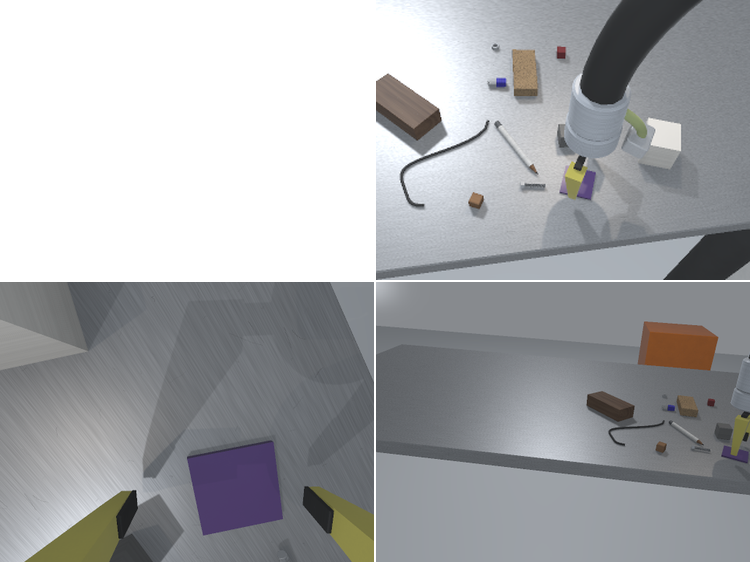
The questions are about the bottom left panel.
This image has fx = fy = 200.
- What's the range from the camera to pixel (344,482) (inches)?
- Approx. 4.5 inches
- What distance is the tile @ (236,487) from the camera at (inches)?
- Approx. 4.4 inches
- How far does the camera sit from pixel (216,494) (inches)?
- Approx. 4.4 inches
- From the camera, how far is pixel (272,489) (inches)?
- Approx. 4.4 inches
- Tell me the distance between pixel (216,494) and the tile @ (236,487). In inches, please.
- Approx. 0.5 inches
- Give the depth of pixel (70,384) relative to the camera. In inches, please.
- Approx. 4.2 inches
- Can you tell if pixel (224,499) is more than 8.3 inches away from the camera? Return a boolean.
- False
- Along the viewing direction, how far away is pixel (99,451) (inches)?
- Approx. 4.5 inches
